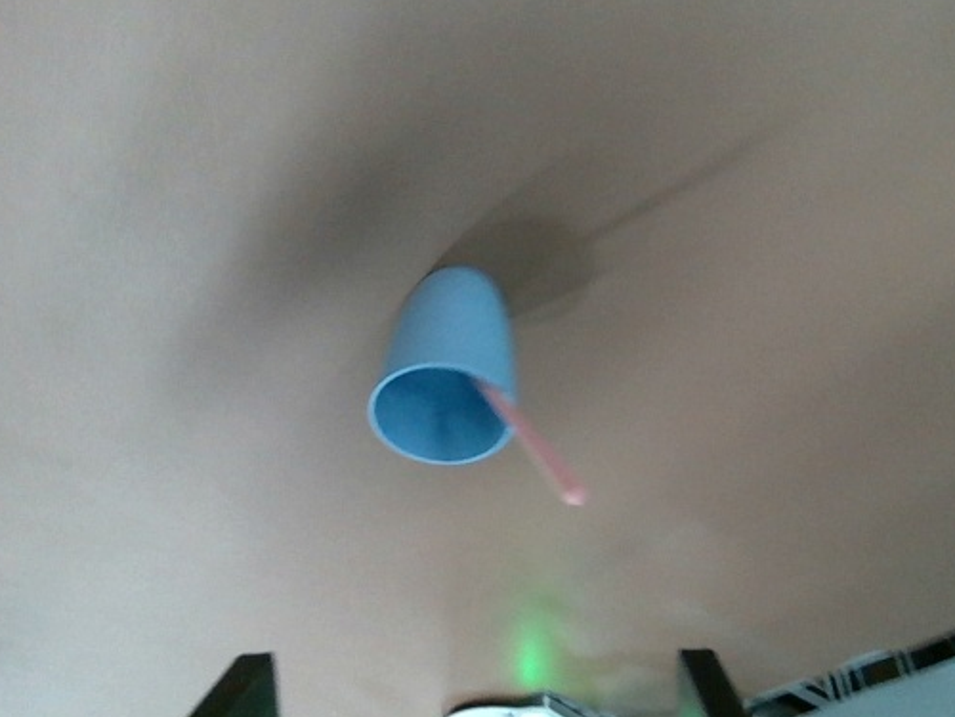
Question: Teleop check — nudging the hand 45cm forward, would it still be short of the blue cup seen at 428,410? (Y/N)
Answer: N.

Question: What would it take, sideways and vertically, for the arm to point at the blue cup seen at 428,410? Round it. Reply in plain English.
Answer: In the plane normal to the approach direction, the tool must move to align with the blue cup seen at 428,410 by 5cm left and 2cm up.

